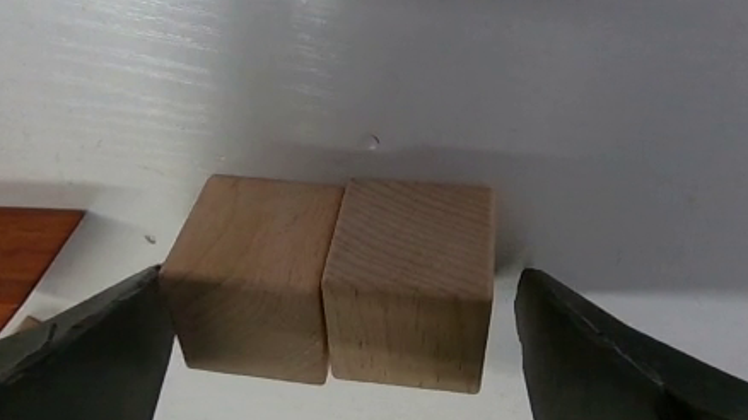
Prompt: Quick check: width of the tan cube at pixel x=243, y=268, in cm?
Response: My estimate is 3 cm.

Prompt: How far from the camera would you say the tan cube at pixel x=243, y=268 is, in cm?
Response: 12 cm, roughly.

